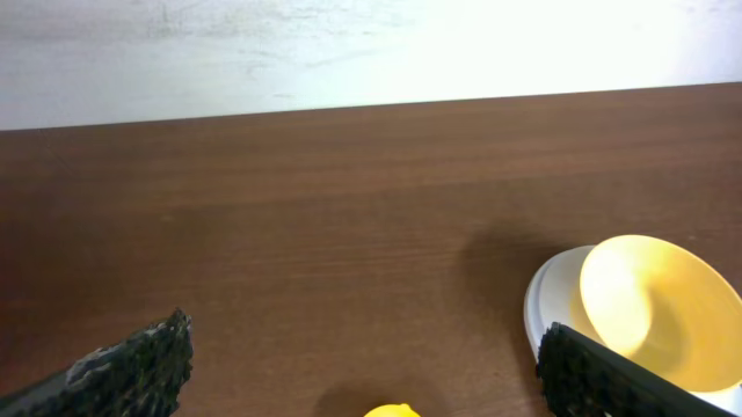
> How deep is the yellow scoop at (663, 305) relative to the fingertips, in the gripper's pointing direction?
That'd be 17.8 cm.
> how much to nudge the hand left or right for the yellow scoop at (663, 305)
Close to 24.8 cm to the right.
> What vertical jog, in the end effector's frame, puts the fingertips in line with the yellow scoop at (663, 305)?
Go 14.0 cm down.
